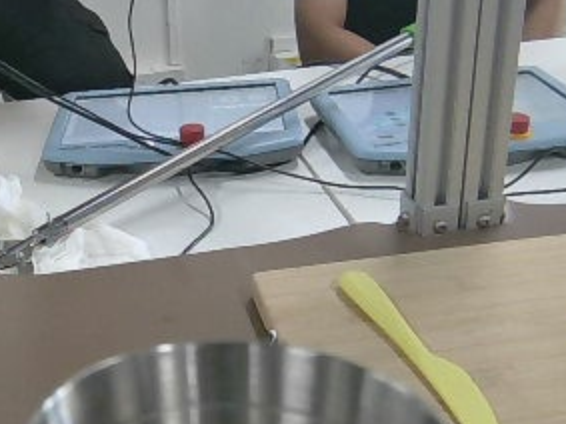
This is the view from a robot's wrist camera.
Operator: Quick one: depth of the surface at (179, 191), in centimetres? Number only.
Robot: 100.5
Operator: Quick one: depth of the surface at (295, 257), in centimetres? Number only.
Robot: 65.0
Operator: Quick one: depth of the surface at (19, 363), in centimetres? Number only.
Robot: 54.4
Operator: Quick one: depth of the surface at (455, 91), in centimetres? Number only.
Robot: 63.2
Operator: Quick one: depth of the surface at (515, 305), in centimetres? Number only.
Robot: 57.3
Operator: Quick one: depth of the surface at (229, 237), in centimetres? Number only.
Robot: 91.5
